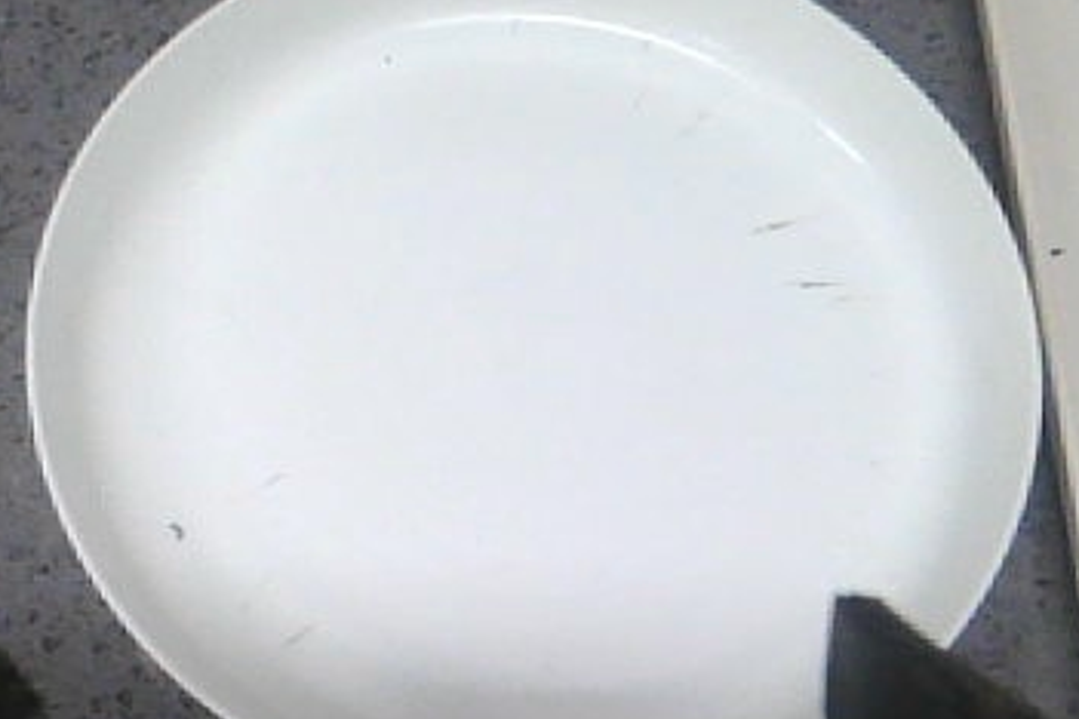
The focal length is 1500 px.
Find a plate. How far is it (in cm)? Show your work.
Location: (533, 314)
Endpoints: (29, 371), (1037, 371)
Apparent span = 1037 - 29 = 1008 px
True span ≈ 18.1 cm
Depth = focal length × true span / apparent span = 1500 × 18.1 / 1008 = 26.9 cm
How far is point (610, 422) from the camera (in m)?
0.285
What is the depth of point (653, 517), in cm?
27.7
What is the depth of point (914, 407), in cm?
28.5
